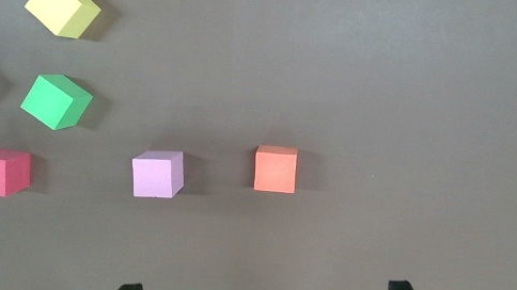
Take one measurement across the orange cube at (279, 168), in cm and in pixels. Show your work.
Physical size ≈ 6.0 cm
Opposite edges: (256, 167), (295, 170)
Size in the image = sqrt((295 - 256)^2 + (170 - 167)^2) = 39 px
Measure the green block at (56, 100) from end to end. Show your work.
Physical size ≈ 7.9 cm
Opposite edges: (43, 122), (70, 80)
Size in the image = sqrt((70 - 43)^2 + (122 - 80)^2) = 50 px
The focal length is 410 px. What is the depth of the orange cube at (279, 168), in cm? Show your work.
Depth = focal length * physical size / size in the image = 410 * 6.0 / 39 = 63.1 cm
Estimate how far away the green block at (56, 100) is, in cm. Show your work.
Depth = focal length * physical size / size in the image = 410 * 7.9 / 50 = 64.8 cm
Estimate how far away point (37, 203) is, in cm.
71.1
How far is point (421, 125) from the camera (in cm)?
66.7
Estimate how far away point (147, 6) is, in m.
0.648
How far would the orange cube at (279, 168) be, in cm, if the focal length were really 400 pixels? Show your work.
Depth = focal length * physical size / size in the image = 400 * 6.0 / 39 = 61.5 cm
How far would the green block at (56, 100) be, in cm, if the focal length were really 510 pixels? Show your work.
Depth = focal length * physical size / size in the image = 510 * 7.9 / 50 = 80.6 cm
